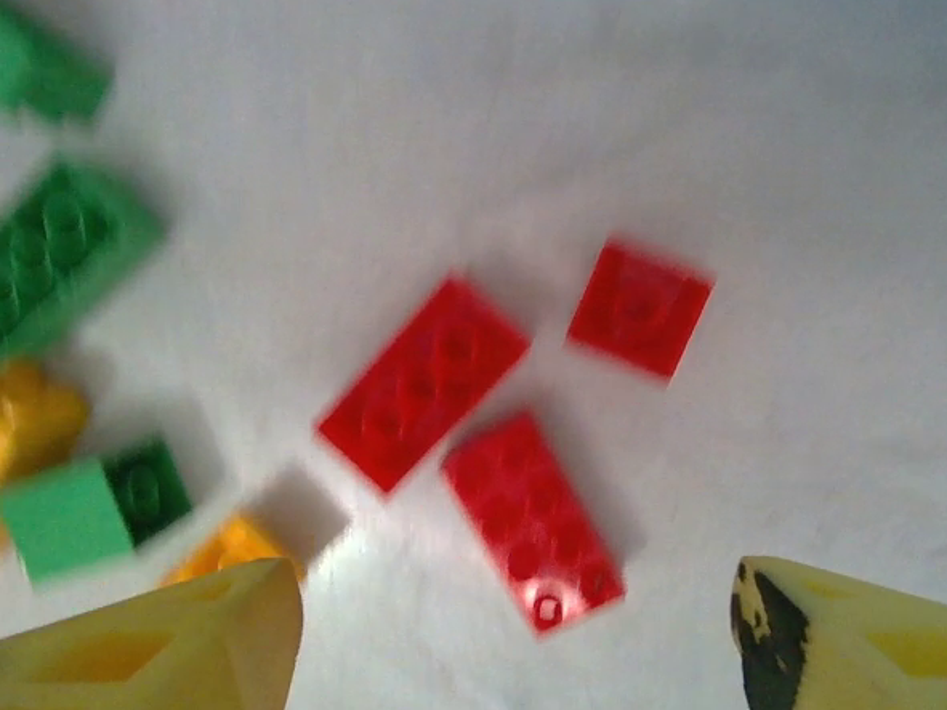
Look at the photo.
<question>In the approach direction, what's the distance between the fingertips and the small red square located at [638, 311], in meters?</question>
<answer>0.095 meters</answer>
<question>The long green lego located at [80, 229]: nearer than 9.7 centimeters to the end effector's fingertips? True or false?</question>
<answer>false</answer>
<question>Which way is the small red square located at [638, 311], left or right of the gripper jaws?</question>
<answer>right</answer>
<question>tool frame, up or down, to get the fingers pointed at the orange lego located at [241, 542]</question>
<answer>down</answer>
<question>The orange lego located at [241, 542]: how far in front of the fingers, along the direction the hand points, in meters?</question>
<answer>0.084 meters</answer>
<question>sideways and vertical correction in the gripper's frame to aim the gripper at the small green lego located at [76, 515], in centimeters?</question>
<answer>13.4 centimeters left, 5.7 centimeters down</answer>
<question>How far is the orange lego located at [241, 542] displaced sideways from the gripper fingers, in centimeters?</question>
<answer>8.6 centimeters left</answer>
